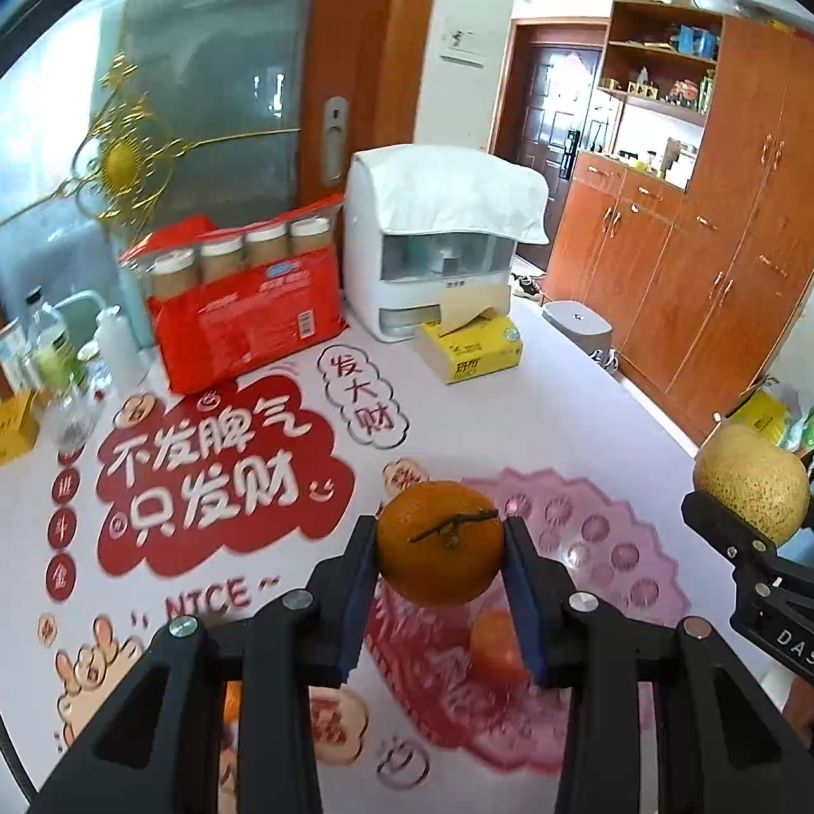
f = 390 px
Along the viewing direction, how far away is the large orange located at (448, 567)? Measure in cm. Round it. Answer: 10cm from the camera.
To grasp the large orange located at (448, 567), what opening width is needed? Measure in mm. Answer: I'd put it at 34mm.
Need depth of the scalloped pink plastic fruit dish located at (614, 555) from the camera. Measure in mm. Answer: 347mm from the camera.
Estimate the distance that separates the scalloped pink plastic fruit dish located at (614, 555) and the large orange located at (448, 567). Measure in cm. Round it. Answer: ~32cm
